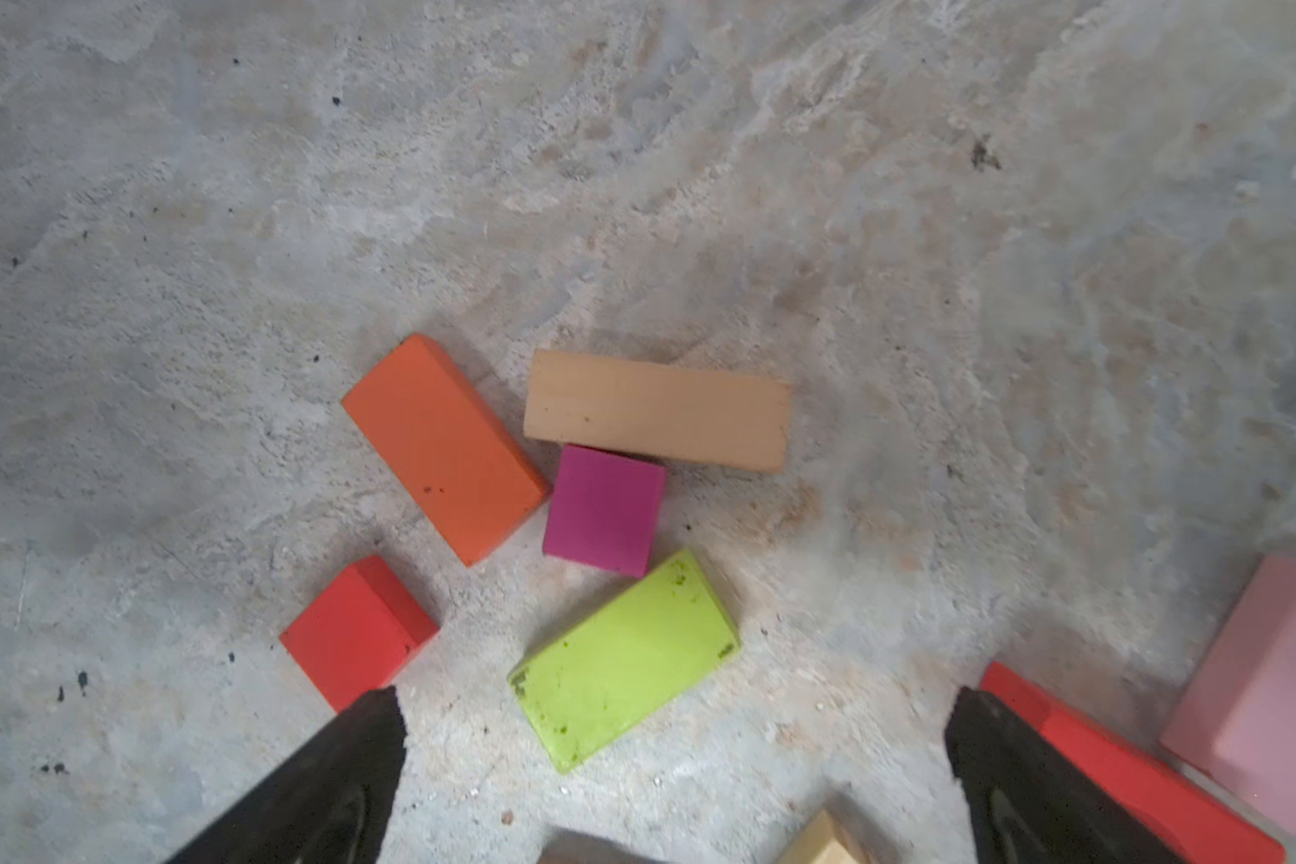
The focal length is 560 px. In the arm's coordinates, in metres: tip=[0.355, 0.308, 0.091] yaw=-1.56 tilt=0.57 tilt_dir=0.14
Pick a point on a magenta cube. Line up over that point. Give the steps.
Magenta cube: pixel (609, 487)
Where the gripper would land: (686, 621)
Gap right in the picture ≈ -0.021 m
Gap up in the picture ≈ 0.034 m
Picture right, in the arm's axes = (cos(yaw), sin(yaw)) = (cos(-1.56), sin(-1.56)) = (0.011, -1.000)
Picture up, in the arm's axes = (-sin(yaw), cos(yaw)) = (1.000, 0.011)
Move = gap right × picture right + gap up × picture up = -0.021 × (0.011, -1.000) + 0.034 × (1.000, 0.011) = (0.034, 0.021) m
Target = tip + move = (0.355, 0.308) + (0.034, 0.021) = (0.389, 0.329) m
Distance to move = √(0.034² + 0.021²) = 0.040 m
Already lined up (within 0.02 m)? 0.040 ≥ 0.02, so no
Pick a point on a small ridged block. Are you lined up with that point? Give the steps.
Small ridged block: pixel (637, 653)
Where the gripper would land: (686, 621)
Gap right in the picture ≈ -0.013 m
Gap up in the picture ≈ -0.009 m
Picture right, in the arm's axes = (cos(yaw), sin(yaw)) = (cos(-1.56), sin(-1.56)) = (0.011, -1.000)
Picture up, in the arm's axes = (-sin(yaw), cos(yaw)) = (1.000, 0.011)
Move = gap right × picture right + gap up × picture up = -0.013 × (0.011, -1.000) + (-0.009) × (1.000, 0.011) = (-0.009, 0.013) m
Target = tip + move = (0.355, 0.308) + (-0.009, 0.013) = (0.346, 0.321) m
Distance to move = √((-0.009)² + 0.013²) = 0.016 m
Lined up (within 0.02 m)? 0.016 < 0.02, so yes
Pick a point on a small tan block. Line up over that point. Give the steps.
Small tan block: pixel (614, 404)
Where the gripper would land: (686, 621)
Gap right in the picture ≈ -0.019 m
Gap up in the picture ≈ 0.056 m
Picture right, in the arm's axes = (cos(yaw), sin(yaw)) = (cos(-1.56), sin(-1.56)) = (0.011, -1.000)
Picture up, in the arm's axes = (-sin(yaw), cos(yaw)) = (1.000, 0.011)
Move = gap right × picture right + gap up × picture up = -0.019 × (0.011, -1.000) + 0.056 × (1.000, 0.011) = (0.056, 0.020) m
Target = tip + move = (0.355, 0.308) + (0.056, 0.020) = (0.411, 0.328) m
Distance to move = √(0.056² + 0.020²) = 0.059 m
Already lined up (within 0.02 m)? 0.059 ≥ 0.02, so no
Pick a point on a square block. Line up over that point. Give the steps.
Square block: pixel (360, 633)
Where the gripper would land: (686, 621)
Gap right in the picture ≈ -0.093 m
Gap up in the picture ≈ -0.004 m
Picture right, in the arm's axes = (cos(yaw), sin(yaw)) = (cos(-1.56), sin(-1.56)) = (0.011, -1.000)
Picture up, in the arm's axes = (-sin(yaw), cos(yaw)) = (1.000, 0.011)
Move = gap right × picture right + gap up × picture up = -0.093 × (0.011, -1.000) + (-0.004) × (1.000, 0.011) = (-0.005, 0.093) m
Target = tip + move = (0.355, 0.308) + (-0.005, 0.093) = (0.350, 0.401) m
Distance to move = √((-0.005)² + 0.093²) = 0.093 m
Already lined up (within 0.02 m)? 0.093 ≥ 0.02, so no
